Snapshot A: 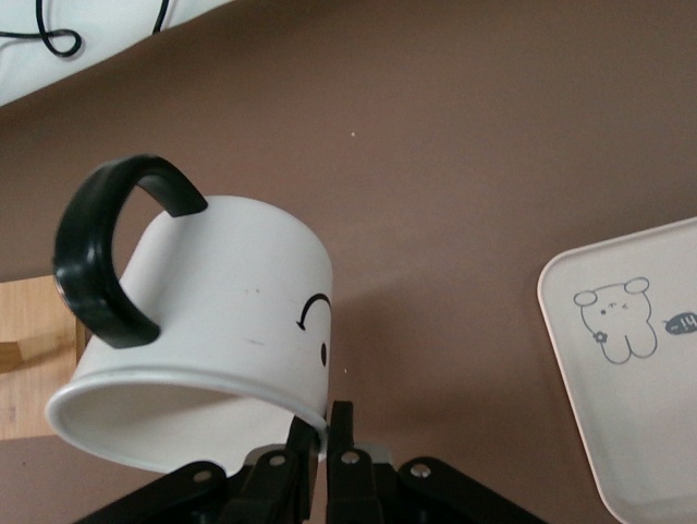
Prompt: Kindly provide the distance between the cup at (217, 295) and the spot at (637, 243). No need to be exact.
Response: 351 mm

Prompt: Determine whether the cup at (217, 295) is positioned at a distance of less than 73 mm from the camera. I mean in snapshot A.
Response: no

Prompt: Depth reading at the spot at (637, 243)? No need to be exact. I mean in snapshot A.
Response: 344 mm

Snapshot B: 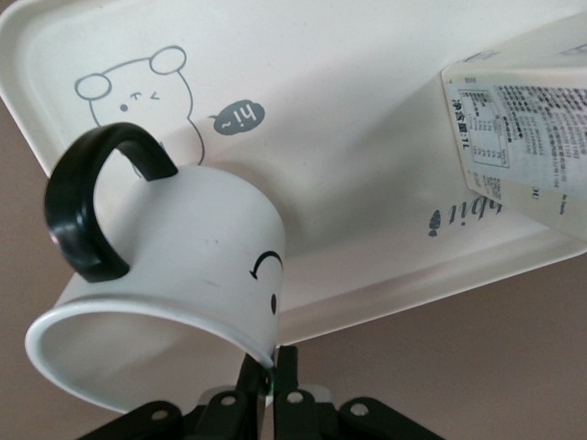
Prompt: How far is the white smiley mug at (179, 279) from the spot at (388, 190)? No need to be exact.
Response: 143 mm

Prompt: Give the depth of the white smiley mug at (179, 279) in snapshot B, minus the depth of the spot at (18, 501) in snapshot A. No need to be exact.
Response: -295 mm

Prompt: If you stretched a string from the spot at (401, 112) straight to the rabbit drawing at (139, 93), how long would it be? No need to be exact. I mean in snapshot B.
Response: 140 mm

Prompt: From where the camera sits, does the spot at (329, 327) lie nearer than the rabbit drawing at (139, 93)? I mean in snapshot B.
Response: no

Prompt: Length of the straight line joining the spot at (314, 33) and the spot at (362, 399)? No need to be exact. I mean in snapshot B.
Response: 169 mm

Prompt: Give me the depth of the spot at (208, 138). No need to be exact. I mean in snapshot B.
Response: 210 mm

